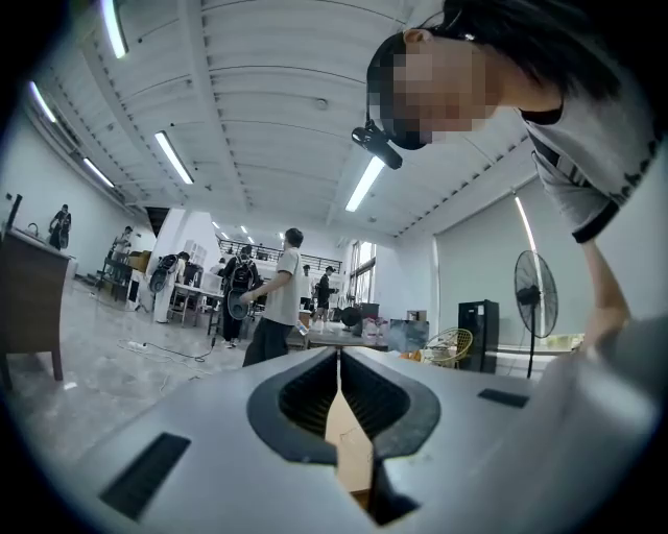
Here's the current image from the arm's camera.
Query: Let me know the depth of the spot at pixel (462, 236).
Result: 2.35 m.
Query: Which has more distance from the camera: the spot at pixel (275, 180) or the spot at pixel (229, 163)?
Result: The spot at pixel (275, 180).
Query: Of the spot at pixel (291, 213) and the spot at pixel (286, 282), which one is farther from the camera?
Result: The spot at pixel (291, 213).
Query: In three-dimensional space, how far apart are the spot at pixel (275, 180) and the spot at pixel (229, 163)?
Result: 0.85 m.
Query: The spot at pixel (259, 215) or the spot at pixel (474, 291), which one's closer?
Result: The spot at pixel (474, 291).
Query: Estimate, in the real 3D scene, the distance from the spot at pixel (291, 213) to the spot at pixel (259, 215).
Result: 0.76 m.
